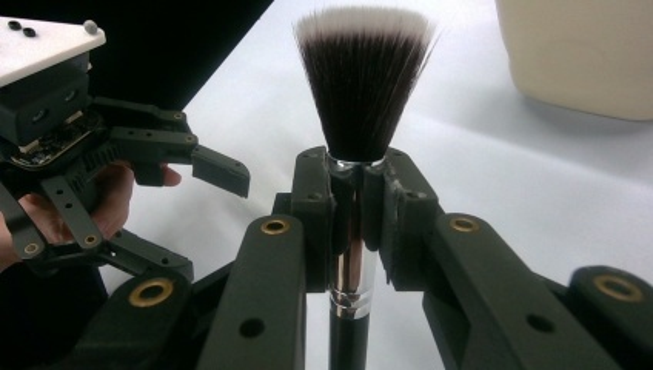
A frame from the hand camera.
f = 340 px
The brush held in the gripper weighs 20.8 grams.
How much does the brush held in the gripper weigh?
20.8 grams
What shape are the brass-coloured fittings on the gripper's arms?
Round, like rings
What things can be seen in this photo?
A brush held in a dark gripper, another dark gripper with a hand at it, and part of a cream-coloured object on a white surface.
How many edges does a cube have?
Twelve edges
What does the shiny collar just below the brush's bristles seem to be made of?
It seems to be made of polished metal.
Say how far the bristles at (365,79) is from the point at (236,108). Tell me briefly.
Close to 33.3 cm.
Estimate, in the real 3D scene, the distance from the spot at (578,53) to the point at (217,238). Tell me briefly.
Somewhere around 27.4 cm.
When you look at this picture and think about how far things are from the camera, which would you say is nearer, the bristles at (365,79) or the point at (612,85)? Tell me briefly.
The bristles at (365,79), by the look of it.
